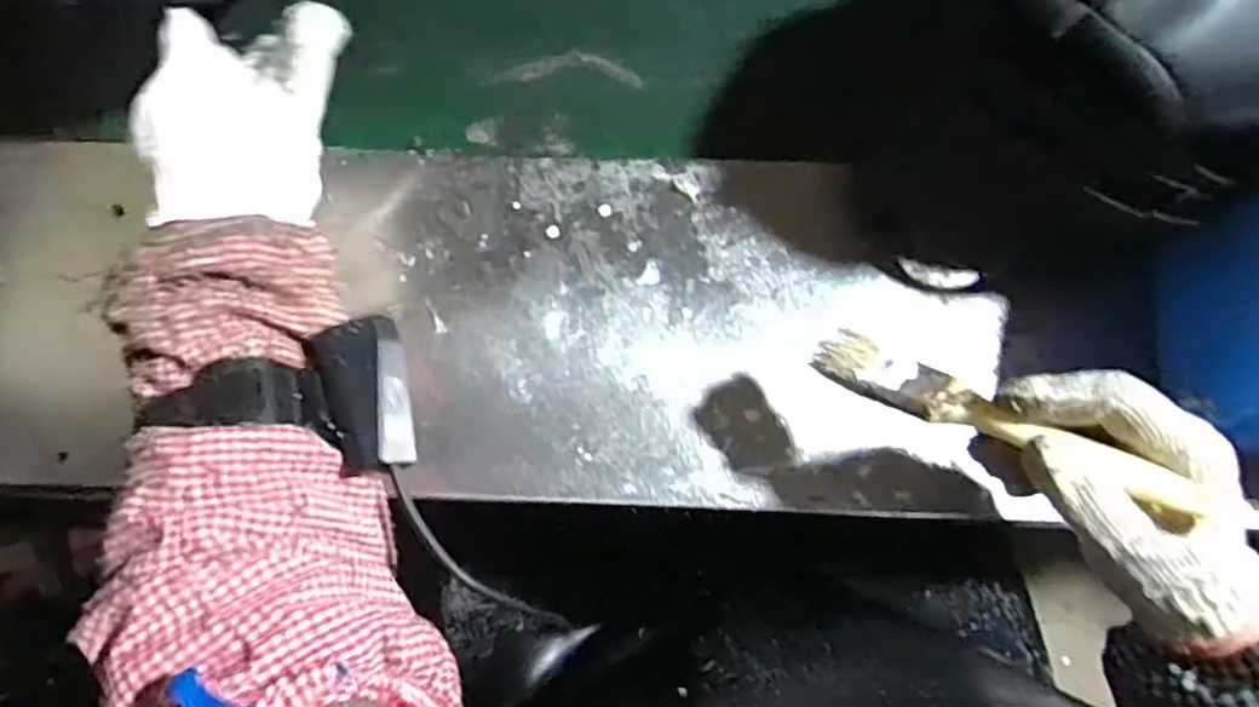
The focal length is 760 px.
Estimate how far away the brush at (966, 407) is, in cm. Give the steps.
Edge pixels: (819, 345), (1201, 518)
True span parallel to the image plane ≈ 19.0 cm
Span in the image = sqrt((1201 - 819)^2 + (518 - 345)^2) = 419 px
Depth = focal length * true span / span in the image = 760 * 19.0 / 419 = 34.5 cm
